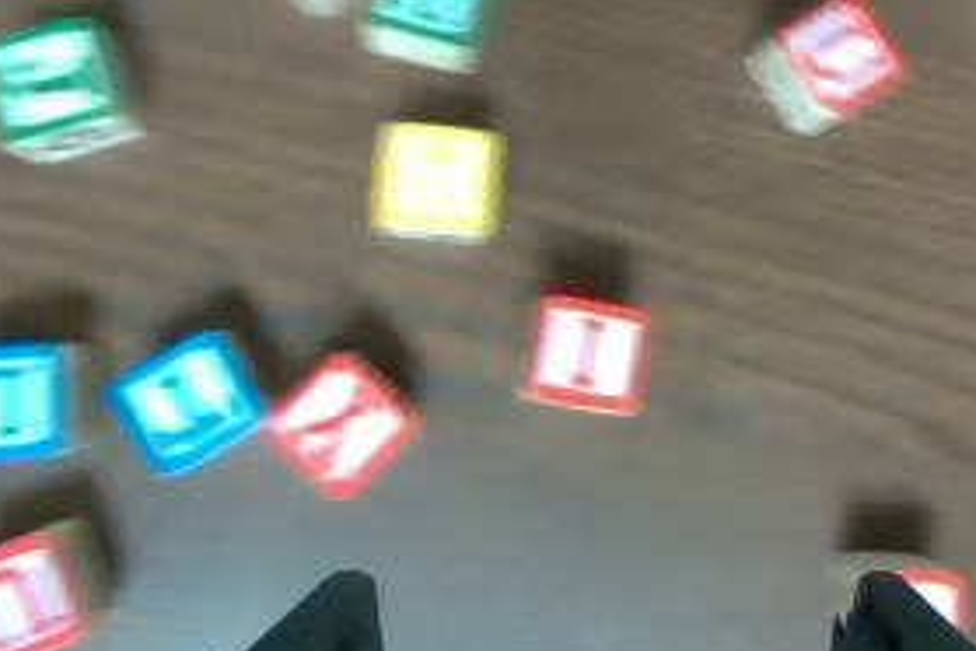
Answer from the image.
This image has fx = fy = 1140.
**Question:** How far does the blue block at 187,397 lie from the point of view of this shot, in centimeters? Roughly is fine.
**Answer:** Somewhere near 31 cm.

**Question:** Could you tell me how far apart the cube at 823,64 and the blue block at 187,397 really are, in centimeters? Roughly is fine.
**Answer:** I get 21 cm.

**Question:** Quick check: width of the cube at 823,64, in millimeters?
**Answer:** Something like 42 mm.

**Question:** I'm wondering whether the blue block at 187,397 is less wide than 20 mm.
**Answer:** no

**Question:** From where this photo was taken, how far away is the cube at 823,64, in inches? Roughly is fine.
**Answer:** Roughly 14 in.

